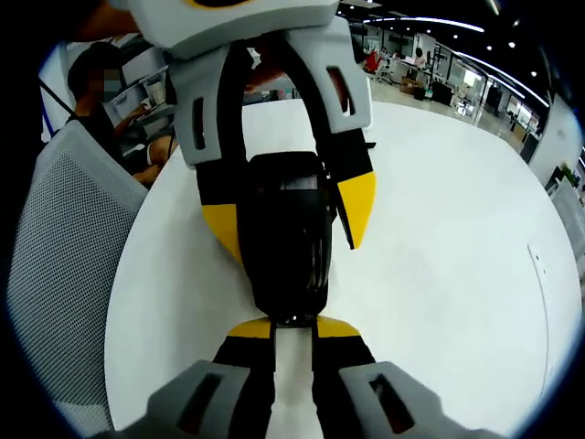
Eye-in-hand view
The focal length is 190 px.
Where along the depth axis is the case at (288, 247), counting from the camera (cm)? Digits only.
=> 8.3
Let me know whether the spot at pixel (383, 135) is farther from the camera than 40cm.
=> no
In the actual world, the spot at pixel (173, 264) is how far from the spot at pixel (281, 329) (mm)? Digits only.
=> 113
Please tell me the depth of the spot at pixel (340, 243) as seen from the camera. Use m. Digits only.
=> 0.155
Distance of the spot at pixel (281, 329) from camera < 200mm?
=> yes
